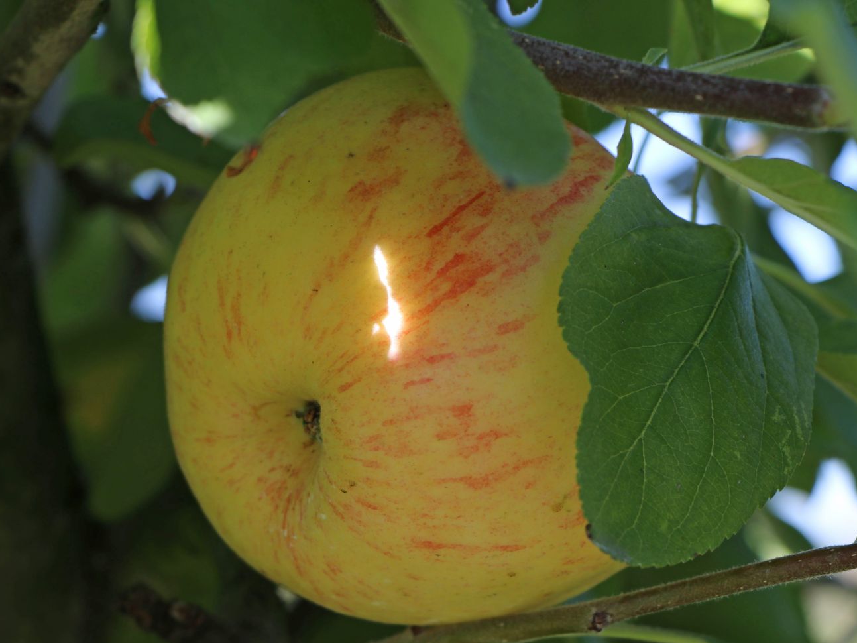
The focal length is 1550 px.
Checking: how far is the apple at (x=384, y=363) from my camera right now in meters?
0.209
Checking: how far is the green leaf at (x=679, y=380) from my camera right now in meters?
0.206
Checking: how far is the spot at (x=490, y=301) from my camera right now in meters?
0.208
